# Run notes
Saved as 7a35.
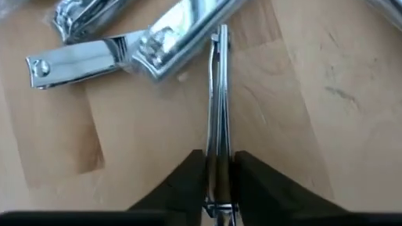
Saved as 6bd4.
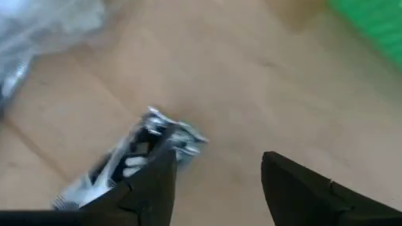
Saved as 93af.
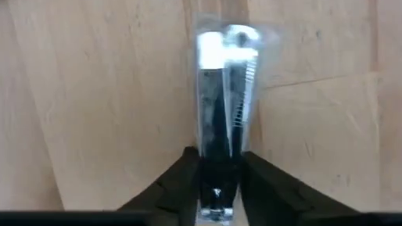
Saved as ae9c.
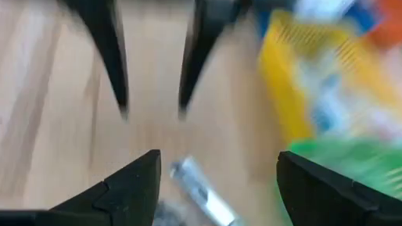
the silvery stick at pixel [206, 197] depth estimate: 21 centimetres.
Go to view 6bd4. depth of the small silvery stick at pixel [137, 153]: 12 centimetres.
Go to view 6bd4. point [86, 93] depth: 13 centimetres.
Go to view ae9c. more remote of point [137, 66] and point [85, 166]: Point [137, 66].
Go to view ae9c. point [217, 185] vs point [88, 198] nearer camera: Point [88, 198].
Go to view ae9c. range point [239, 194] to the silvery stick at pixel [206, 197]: 3 centimetres.
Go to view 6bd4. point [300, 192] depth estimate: 7 centimetres.
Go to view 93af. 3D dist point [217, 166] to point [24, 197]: 8 centimetres.
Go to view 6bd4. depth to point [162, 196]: 8 centimetres.
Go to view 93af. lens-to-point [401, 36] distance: 9 centimetres.
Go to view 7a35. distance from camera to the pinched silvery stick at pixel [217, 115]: 9 centimetres.
